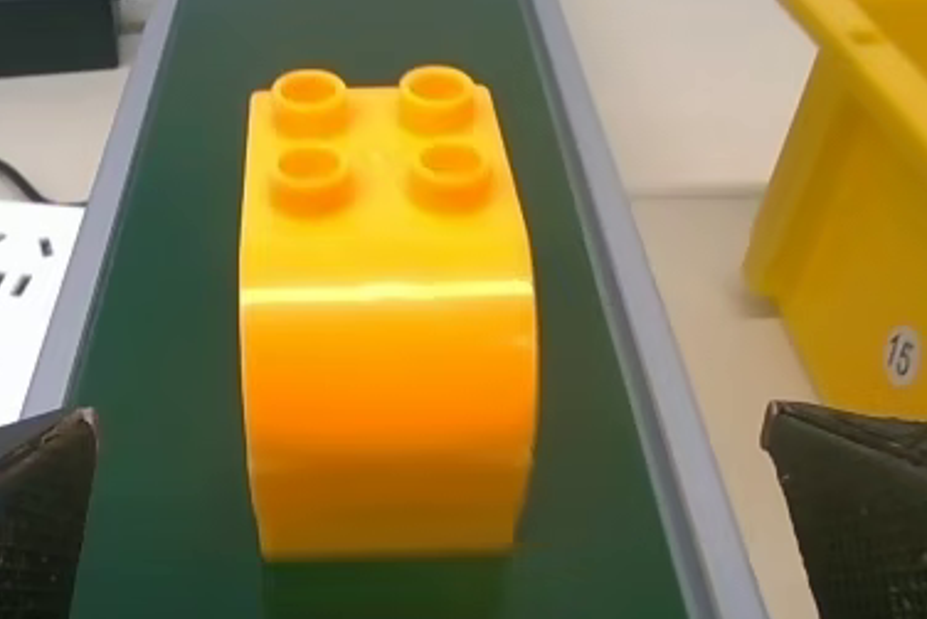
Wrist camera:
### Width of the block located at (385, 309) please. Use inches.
1.3 in or so.

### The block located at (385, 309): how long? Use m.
0.063 m, roughly.

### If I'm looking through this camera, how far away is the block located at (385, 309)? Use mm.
106 mm from the camera.

